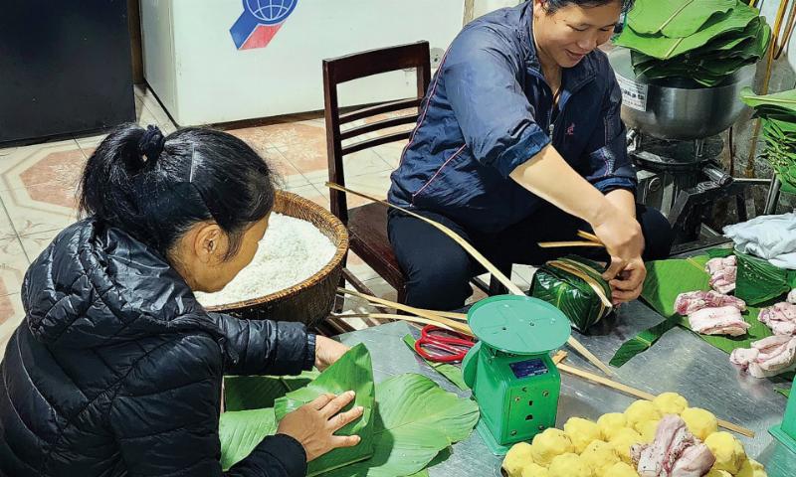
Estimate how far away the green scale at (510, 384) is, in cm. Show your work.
Edge pixels: (519, 295), (501, 454)
True size across the line of sight ≈ 28.4 cm
Size in pixels = √((519 − 501)² + (454 − 295)²) = 160 px
Focal length ≈ 860 px
Distance from the camera = focal length × true size / size in pixels = 860 × 28.4 / 160 = 152.7 cm
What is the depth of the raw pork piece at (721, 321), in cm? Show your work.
Edge pixels: (687, 319), (748, 323)
True size across the line of sight ≈ 13.5 cm
Size in pixels = √((748 − 687)² + (323 − 319)²) = 61 px
Distance from the camera = focal length × true size / size in pixels = 860 × 13.5 / 61 = 190.3 cm
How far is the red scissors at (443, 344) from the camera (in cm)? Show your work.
Edge pixels: (416, 339), (467, 353)
True size across the line of sight ≈ 11.1 cm
Size in pixels = √((467 − 416)² + (353 − 339)²) = 53 px
Distance from the camera = focal length × true size / size in pixels = 860 × 11.1 / 53 = 180.1 cm
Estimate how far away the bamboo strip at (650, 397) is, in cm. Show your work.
Edge pixels: (557, 365), (753, 434)
True size across the line of sight ≈ 41.7 cm
Size in pixels = √((753 − 557)² + (434 − 365)²) = 208 px
Distance from the camera = focal length × true size / size in pixels = 860 × 41.7 / 208 = 172.4 cm
